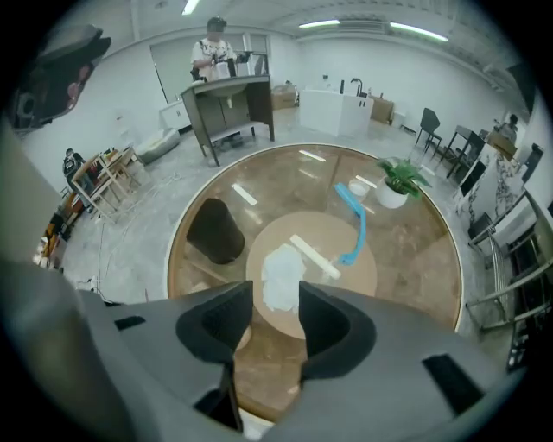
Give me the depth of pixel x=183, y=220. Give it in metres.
It's roughly 0.211 metres from the lens.
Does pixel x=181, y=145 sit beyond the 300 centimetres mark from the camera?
no
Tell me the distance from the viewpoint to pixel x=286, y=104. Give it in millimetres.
The depth is 2713 millimetres.
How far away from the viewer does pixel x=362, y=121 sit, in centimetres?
161.6 centimetres from the camera.
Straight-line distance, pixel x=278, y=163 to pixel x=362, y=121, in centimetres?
The distance is about 240.0 centimetres.
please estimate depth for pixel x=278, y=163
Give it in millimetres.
Maybe 365 millimetres.
